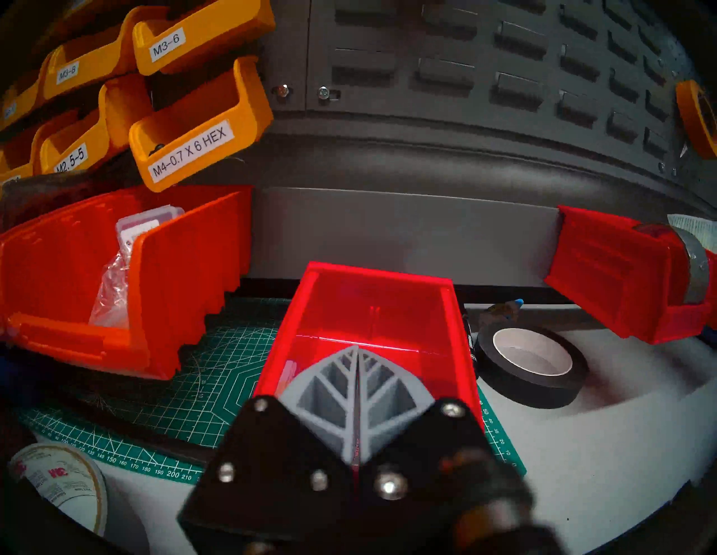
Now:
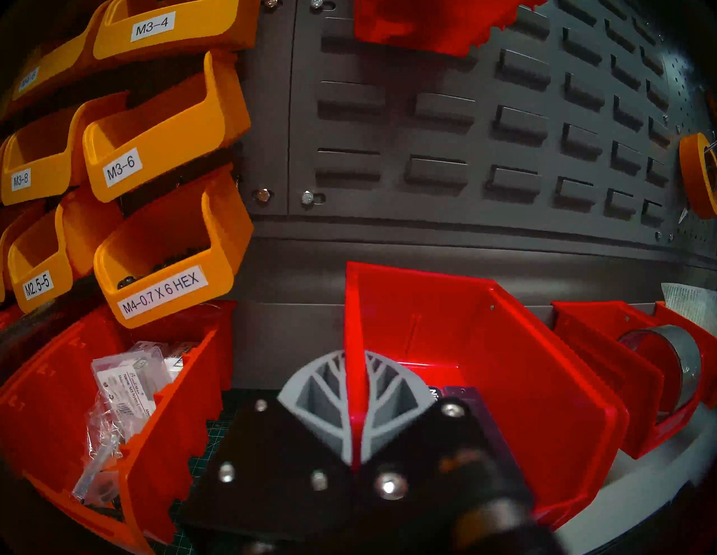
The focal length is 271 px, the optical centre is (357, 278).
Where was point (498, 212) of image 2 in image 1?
[505, 116]
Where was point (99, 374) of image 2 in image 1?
[122, 233]
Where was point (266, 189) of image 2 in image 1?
[285, 86]
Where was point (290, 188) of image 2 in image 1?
[308, 84]
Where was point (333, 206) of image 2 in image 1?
[348, 102]
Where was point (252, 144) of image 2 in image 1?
[275, 44]
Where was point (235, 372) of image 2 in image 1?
[252, 260]
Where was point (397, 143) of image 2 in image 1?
[408, 45]
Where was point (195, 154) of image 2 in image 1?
[233, 26]
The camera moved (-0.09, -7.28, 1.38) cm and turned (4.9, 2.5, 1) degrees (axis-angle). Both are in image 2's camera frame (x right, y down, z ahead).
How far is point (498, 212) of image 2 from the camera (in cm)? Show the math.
Same point in image 1: (505, 116)
Lens distortion: too large to triangulate
Depth by eye: about 22.9 cm
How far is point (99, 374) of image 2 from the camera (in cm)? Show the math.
Same point in image 1: (122, 233)
Lens distortion: too large to triangulate
Depth by eye: about 13.8 cm
